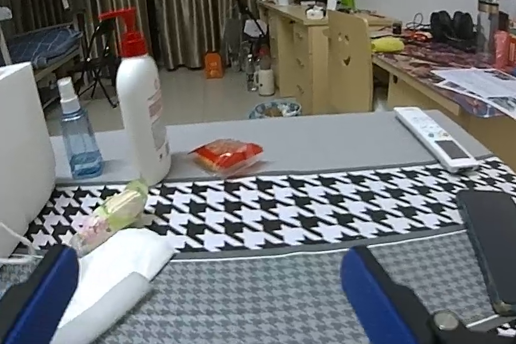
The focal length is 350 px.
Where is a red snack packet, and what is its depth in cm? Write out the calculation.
Location: (229, 154)
Opposite edges: (199, 165), (258, 145)
Apparent size = √((258 - 199)² + (165 - 145)²) = 62 px
Actual size ≈ 7.5 cm
Distance = focal length × actual size / apparent size = 350 × 7.5 / 62 = 42.3 cm
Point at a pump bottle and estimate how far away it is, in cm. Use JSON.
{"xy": [140, 116], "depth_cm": 36.5}
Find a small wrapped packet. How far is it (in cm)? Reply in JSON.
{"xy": [111, 213], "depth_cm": 30.6}
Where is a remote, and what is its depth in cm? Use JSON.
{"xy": [435, 139], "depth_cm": 40.1}
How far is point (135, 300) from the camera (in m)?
0.252
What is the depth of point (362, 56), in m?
0.981
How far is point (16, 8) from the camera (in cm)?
347.9
